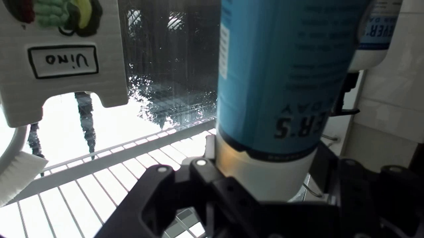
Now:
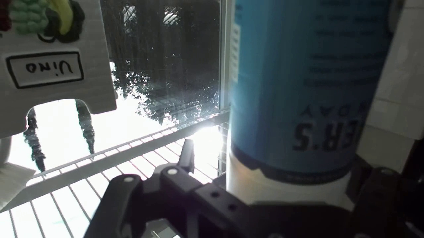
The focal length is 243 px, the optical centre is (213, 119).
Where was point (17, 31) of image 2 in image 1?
[39, 24]
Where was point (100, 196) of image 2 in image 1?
[106, 191]
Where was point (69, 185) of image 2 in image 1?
[76, 180]
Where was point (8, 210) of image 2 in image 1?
[17, 202]
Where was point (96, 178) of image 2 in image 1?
[103, 174]
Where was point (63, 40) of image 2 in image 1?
[81, 34]
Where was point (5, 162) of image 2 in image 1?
[20, 151]
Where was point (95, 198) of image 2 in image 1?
[101, 193]
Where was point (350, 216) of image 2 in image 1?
on the gripper
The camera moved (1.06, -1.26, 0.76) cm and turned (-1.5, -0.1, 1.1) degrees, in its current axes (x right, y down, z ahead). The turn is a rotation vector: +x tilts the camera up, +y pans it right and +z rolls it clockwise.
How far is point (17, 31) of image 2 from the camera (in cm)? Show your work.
Match in image 1: (39, 24)
Lens distortion: small
Without the rotation = (39, 24) rotated by (1.5, 0.1, -1.1) degrees = (36, 20)
Parallax in x = 36 - 17 = 19 px
Pixels from centre = 36 - 213 = -177 px
Depth = (focal length × move right - pixels from centre × move ahead) / parallax = (243 × 1.06 - (-177) × 0.76) / 19 = (257.58 - (-134.52)) / 19 = 392.1 / 19 = 20.6 cm
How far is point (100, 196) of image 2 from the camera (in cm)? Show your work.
Match in image 1: (106, 191)
Lens distortion: small
Without the rotation = (106, 191) rotated by (1.5, 0.1, -1.1) degrees = (109, 186)
Parallax in y = 186 - 196 = -10 px
Pixels from centre = 186 - 119 = 67 px
Depth = (focal length × move down - pixels from centre × move ahead) / parallax = (243 × (-1.26) - 67 × 0.76) / (-10) = (-306.18 - 50.92) / (-10) = -357.1 / (-10) = 35.7 cm
